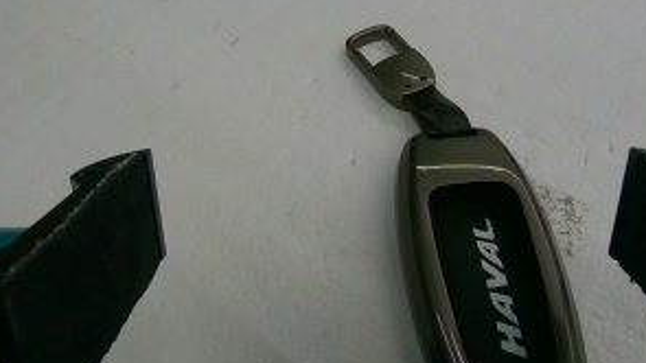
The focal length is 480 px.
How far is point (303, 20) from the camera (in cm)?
20.8
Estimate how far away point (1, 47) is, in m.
0.210
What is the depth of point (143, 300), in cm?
13.7
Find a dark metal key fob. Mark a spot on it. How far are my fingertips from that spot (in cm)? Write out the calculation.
Where the fingertips would meet: pixel (372, 175), depth ≈ 11.2 cm
Dark metal key fob: pixel (498, 326), depth ≈ 11.6 cm
Forward = object depth − fingertip depth = 11.6 − 11.2 = 0.4 cm
Right of the fingertips ≈ 3.1 cm
Down from the fingertips ≈ 3.7 cm
Total distance = √(forward² + right² + down²) = √(0.4² + 3.1² + 3.7²) = 4.8 cm
